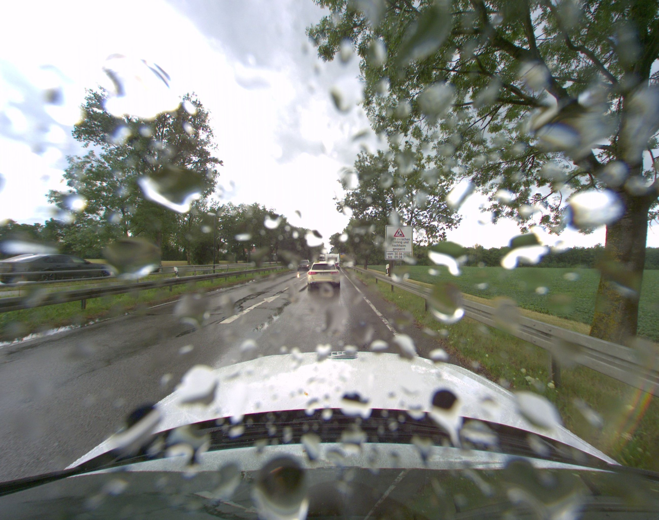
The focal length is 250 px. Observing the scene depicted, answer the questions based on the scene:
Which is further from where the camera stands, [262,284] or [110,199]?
[110,199]

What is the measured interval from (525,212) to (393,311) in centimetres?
807

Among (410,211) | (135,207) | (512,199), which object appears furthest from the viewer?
(135,207)

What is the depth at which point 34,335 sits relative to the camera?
535cm

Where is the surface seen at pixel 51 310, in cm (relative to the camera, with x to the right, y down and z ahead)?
(-835, 152, 730)

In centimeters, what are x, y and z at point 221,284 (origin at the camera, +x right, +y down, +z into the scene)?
(-697, 159, 1531)

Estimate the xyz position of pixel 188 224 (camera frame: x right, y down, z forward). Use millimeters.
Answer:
(-25674, -5891, 43482)

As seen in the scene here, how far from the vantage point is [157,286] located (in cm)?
1015

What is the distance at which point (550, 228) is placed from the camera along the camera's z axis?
9299mm

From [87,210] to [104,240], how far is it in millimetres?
3131

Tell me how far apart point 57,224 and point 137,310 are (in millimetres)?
110046

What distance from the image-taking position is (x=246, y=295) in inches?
431

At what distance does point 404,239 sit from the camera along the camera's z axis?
17.9m

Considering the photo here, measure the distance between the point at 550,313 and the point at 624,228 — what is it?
10.5 m

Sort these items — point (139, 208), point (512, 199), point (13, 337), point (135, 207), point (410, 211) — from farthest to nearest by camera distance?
point (139, 208), point (135, 207), point (410, 211), point (512, 199), point (13, 337)

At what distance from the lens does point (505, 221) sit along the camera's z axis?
10.4 metres

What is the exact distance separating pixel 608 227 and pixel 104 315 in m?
12.6

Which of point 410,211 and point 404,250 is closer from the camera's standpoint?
point 404,250

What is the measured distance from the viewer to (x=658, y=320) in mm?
10716

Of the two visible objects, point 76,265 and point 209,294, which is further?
point 76,265

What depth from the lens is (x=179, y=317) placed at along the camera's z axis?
6689 mm

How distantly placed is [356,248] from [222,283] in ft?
94.5

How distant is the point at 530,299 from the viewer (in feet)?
53.4
